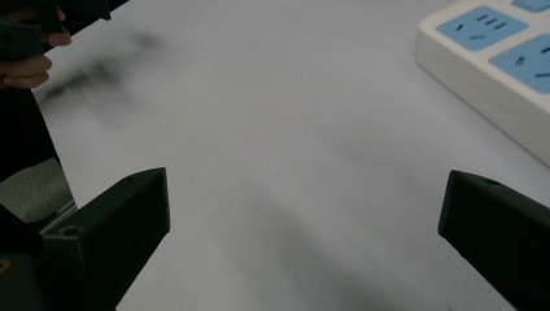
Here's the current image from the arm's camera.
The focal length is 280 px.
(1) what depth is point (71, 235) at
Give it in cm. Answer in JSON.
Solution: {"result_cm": 5.6}
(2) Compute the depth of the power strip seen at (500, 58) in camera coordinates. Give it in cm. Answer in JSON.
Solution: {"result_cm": 14.5}
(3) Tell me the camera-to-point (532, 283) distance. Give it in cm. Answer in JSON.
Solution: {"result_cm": 6.3}
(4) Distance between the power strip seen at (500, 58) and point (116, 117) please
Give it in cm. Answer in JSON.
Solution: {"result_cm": 31.3}
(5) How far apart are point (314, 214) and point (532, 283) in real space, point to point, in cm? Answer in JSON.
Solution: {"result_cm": 10.3}
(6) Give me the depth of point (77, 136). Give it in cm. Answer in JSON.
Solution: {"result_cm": 28.9}
